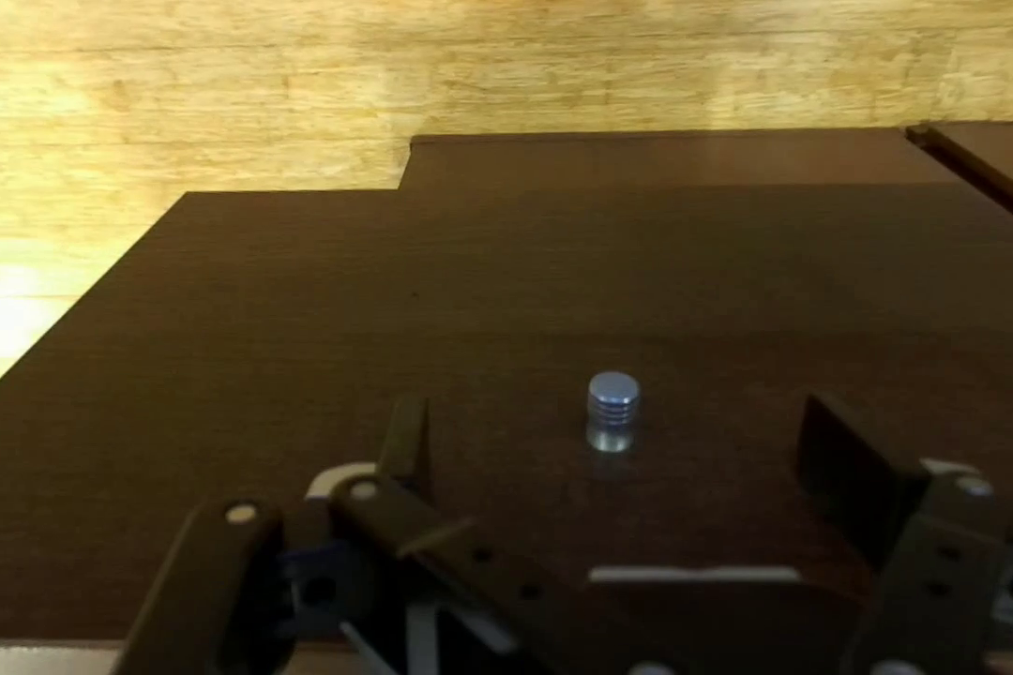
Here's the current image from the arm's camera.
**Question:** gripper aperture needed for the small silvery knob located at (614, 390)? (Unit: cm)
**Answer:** Roughly 1.2 centimetres.

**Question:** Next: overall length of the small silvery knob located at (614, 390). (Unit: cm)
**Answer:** Roughly 2.0 centimetres.

